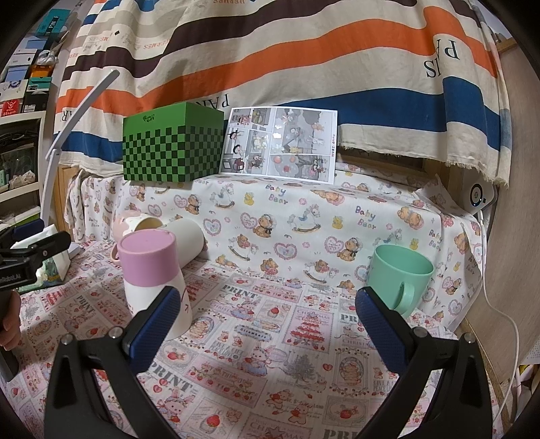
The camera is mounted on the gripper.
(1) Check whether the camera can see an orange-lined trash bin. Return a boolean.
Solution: False
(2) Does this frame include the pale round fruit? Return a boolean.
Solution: False
(3) Need depth of the pink-based mug seen at (152, 270) from the camera. Roughly is fine. Don't use digits.
Solution: Six inches.
(4) dist the surface at (346, 96) to the bear-cloth ledge seen at (303, 209)? Roughly is fine. Don't use digits.
Solution: Nine inches.
(5) how far away is the surface at (208, 115) from the camera in this shot
Roughly is fine. Don't use digits.
Solution: Thirteen inches.
(6) Say whether the printed cloth seen at (270, 337) is located less than 4 inches from the camera that shot this. Return a boolean.
Solution: False
